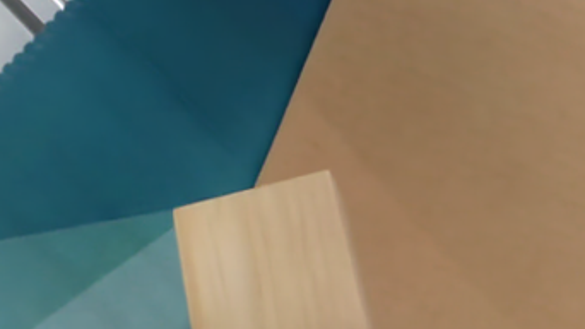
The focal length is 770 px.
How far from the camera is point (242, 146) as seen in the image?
0.397 metres

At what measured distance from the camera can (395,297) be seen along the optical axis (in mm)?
396

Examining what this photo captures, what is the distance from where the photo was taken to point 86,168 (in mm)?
404

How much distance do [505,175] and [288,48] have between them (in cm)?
12.6

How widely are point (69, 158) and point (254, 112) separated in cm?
10.0

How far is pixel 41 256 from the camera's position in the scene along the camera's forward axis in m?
0.412

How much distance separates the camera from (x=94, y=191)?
0.405 metres

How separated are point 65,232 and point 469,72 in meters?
0.224

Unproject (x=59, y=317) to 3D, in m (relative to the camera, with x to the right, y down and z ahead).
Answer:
(-0.125, 0.082, 0.415)

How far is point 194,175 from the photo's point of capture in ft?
1.314

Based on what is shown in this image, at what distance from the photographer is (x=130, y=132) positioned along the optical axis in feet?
1.312

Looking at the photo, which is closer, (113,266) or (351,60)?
(351,60)

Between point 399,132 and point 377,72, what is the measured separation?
0.032m

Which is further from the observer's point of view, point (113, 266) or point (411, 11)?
point (113, 266)

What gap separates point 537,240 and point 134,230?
0.678 feet

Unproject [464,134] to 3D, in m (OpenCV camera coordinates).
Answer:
(0.085, -0.015, 0.384)

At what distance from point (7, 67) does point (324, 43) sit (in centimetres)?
16.5

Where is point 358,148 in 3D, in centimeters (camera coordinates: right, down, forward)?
(3.3, -0.8, 39.0)

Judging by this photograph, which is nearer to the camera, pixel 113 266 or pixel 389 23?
pixel 389 23

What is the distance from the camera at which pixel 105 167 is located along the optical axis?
40.3cm

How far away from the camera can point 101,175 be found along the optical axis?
15.90 inches
